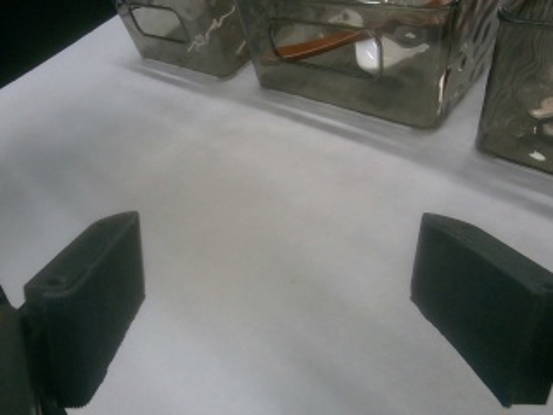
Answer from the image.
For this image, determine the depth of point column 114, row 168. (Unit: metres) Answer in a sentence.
Point column 114, row 168 appears at a camera distance of 0.288 m.
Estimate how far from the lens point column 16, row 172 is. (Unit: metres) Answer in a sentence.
Seen from the camera, point column 16, row 172 lies at a depth of 0.319 m.
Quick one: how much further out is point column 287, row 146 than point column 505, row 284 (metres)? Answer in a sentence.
Seen from the camera, point column 287, row 146 lies further off than point column 505, row 284 by about 0.188 m.
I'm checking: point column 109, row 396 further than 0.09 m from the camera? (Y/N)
Y
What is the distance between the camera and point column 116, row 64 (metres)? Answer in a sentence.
Looking through the camera, point column 116, row 64 is about 0.406 m away.
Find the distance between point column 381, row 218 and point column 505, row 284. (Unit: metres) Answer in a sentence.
The Euclidean distance from point column 381, row 218 to point column 505, row 284 measures 0.136 m.
